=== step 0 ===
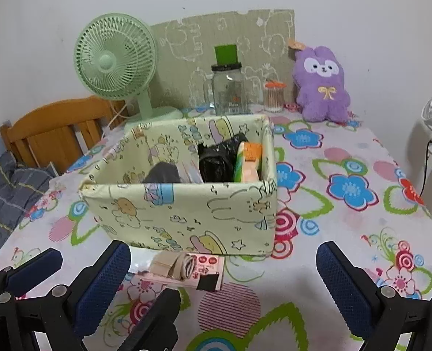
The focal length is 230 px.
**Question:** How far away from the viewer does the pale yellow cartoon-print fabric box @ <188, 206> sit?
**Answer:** 7 inches.

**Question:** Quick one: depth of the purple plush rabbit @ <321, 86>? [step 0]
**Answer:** 18 inches.

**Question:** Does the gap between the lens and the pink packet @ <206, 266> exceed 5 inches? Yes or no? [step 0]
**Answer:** Yes.

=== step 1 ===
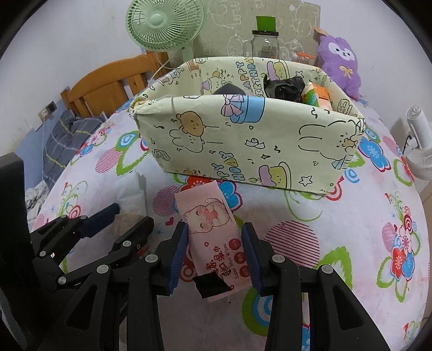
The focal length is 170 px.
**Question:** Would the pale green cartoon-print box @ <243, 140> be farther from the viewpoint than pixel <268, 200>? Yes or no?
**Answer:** No.

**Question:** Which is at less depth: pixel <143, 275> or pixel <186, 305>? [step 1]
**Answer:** Pixel <143, 275>.

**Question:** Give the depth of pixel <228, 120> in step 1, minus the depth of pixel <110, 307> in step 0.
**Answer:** -3 inches.

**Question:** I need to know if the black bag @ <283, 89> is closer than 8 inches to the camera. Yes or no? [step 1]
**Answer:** Yes.

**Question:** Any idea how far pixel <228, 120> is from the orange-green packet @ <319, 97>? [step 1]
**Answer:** 4 inches.

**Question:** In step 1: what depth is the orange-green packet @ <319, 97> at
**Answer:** 5 inches.

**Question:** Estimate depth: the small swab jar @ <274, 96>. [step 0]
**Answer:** 21 inches.

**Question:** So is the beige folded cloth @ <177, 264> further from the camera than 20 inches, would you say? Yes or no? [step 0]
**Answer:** No.

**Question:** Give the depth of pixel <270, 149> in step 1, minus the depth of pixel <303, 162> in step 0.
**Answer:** -9 inches.

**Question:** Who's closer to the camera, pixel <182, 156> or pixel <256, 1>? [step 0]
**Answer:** Pixel <182, 156>.

